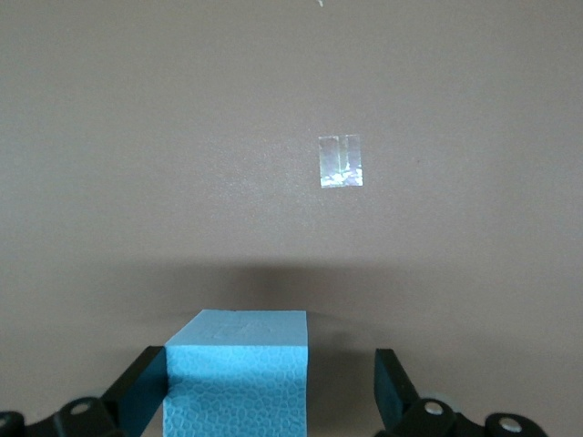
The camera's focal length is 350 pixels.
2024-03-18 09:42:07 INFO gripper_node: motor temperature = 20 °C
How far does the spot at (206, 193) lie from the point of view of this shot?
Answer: ~20.0 cm
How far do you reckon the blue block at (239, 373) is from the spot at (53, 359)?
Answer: ~12.6 cm
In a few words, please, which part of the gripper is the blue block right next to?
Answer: The left black finger
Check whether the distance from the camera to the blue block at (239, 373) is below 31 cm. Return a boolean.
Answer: true
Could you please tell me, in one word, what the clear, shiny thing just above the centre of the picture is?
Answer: Tape
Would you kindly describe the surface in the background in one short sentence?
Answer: It is a plain, greyish-beige surface.
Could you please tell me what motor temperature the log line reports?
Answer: The log line reports a motor temperature of 20 °C.
